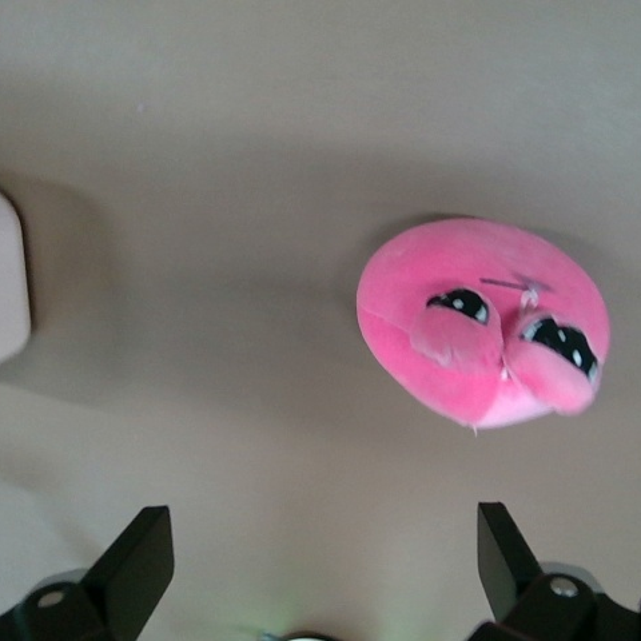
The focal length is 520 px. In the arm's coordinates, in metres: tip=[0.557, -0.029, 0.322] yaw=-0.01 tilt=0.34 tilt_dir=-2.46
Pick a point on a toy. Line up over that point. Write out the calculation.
Toy: pixel (480, 317)
Where the gripper would land: (406, 344)
Gap right in the picture ≈ 0.040 m
Gap up in the picture ≈ 0.020 m
Picture right, in the arm's axes = (cos(yaw), sin(yaw)) = (cos(-0.01), sin(-0.01)) = (1.000, -0.010)
Picture up, in the arm's axes = (-sin(yaw), cos(yaw)) = (0.010, 1.000)
Move = gap right × picture right + gap up × picture up = 0.040 × (1.000, -0.010) + 0.020 × (0.010, 1.000) = (0.040, 0.020) m
Target = tip + move = (0.557, -0.029) + (0.040, 0.020) = (0.597, -0.009) m
Distance to move = √(0.040² + 0.020²) = 0.045 m
Lined up already (within 0.02 m)? 0.045 ≥ 0.02, so no
